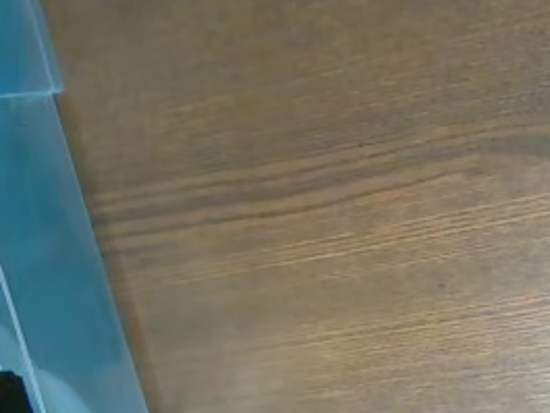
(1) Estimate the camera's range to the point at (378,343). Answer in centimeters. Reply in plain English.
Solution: Estimated at 36.8 centimeters.
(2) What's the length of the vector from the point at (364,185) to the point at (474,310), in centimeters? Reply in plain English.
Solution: Estimated: 8.8 centimeters.
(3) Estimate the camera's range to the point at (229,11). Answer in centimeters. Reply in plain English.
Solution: Depth: 36.4 centimeters.
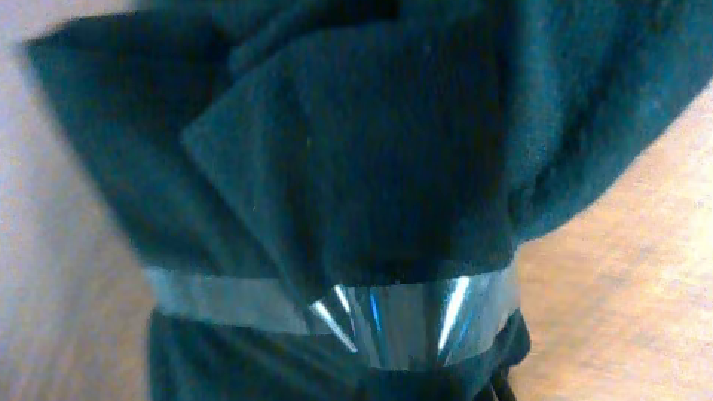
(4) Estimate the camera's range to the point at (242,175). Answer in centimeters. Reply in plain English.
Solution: Estimated at 13.7 centimeters.
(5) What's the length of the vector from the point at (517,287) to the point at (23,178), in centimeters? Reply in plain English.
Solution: Estimated: 19.8 centimeters.
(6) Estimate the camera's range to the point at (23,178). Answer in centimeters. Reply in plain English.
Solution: Depth: 20.5 centimeters.
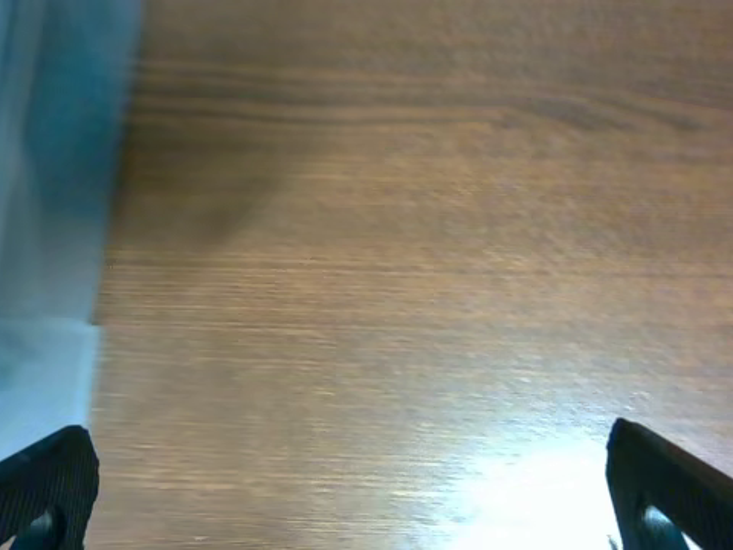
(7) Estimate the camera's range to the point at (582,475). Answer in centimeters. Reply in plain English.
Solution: Estimated at 24.9 centimeters.
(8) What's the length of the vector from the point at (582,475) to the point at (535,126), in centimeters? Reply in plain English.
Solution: Estimated: 17.5 centimeters.
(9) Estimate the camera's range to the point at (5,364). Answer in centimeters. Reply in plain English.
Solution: Depth: 17.1 centimeters.
